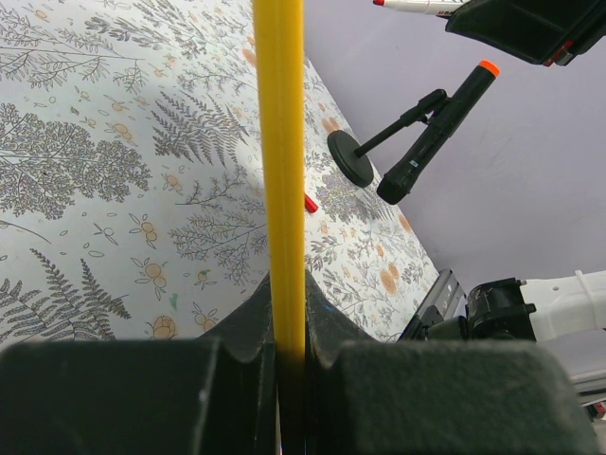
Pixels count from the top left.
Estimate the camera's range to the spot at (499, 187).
~70.4 cm
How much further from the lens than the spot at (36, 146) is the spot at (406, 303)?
~31.5 cm
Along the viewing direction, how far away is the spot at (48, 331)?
~20.6 cm
